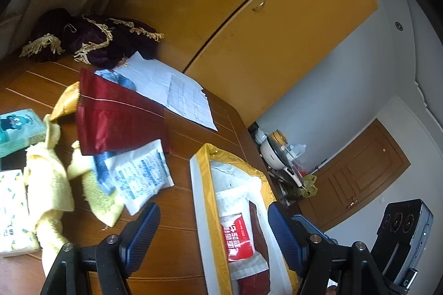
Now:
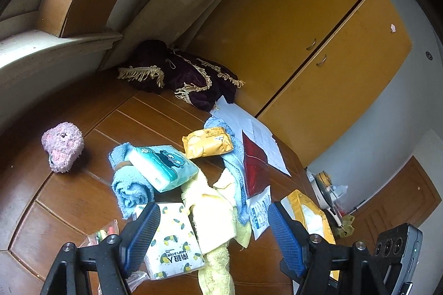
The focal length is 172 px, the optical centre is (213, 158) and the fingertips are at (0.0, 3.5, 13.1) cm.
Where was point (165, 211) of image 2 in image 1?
[1, 180]
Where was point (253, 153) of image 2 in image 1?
[108, 95]
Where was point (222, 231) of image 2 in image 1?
[44, 200]
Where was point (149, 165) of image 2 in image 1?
out of view
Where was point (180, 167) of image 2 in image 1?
[16, 128]
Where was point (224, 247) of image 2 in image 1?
[45, 221]
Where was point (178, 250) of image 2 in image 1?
[6, 223]
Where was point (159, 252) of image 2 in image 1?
out of view
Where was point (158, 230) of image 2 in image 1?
out of view
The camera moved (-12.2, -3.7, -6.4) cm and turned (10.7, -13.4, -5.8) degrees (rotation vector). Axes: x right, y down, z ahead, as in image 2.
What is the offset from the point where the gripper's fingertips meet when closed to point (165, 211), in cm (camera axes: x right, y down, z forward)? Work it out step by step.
Match in image 1: (1, 180)
Lens distortion: too large to triangulate
Estimated depth ≈ 15.7 cm
Right of the camera ≈ -4.6 cm
Down from the camera ≈ 5.2 cm
From the fingertips = (right, down, depth) − fingertips = (-4.6, 5.2, 15.7) − (0.0, 3.5, 13.1) = (-4.6, 1.7, 2.6) cm
Between the fingers? no
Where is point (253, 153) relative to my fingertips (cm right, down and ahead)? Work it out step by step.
Match in image 1: (108, 95)
Lens distortion: too large to triangulate
Estimated depth ≈ 23.8 cm
Right of the camera ≈ 5.7 cm
Down from the camera ≈ -0.7 cm
From the fingertips = (right, down, depth) − fingertips = (5.7, -0.7, 23.8) − (0.0, 3.5, 13.1) = (5.7, -4.2, 10.7) cm
Between the fingers? no
